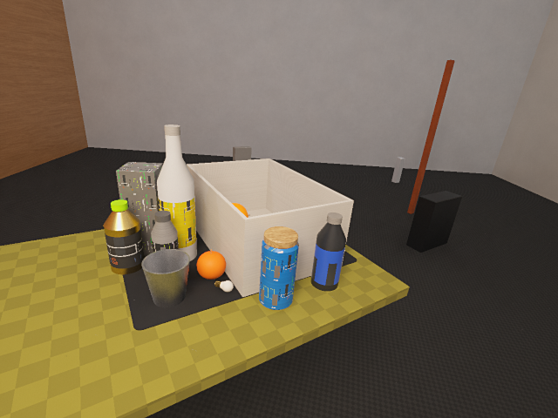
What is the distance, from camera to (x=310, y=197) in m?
0.786

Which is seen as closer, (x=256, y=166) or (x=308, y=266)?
(x=308, y=266)

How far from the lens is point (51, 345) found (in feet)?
1.543

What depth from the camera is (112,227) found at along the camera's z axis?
60.0 centimetres

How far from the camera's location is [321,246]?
0.608m

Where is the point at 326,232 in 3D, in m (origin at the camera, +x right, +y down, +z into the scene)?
(0.094, 0.046, 0.603)

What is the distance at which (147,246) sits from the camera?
27.51 inches

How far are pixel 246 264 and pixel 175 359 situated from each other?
0.193m

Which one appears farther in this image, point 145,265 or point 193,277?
point 193,277

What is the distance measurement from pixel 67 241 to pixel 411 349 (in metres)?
1.307

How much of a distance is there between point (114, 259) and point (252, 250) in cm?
29.7

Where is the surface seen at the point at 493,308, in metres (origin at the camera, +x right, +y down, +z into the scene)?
(1.108, 0.515, 1.565)

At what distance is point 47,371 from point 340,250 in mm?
506

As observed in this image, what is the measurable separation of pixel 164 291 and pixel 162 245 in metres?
0.106

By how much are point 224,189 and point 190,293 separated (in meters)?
0.384

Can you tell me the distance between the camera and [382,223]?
8.024ft

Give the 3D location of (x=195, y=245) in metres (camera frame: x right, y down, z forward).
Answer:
(-0.195, 0.085, 0.711)

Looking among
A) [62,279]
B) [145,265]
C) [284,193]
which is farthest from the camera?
[284,193]

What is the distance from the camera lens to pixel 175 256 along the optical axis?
59.2cm

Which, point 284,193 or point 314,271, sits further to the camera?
point 284,193

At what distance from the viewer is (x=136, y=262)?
64.6 centimetres

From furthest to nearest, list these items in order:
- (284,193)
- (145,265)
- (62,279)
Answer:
(284,193) → (62,279) → (145,265)

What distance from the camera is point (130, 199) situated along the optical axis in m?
0.650
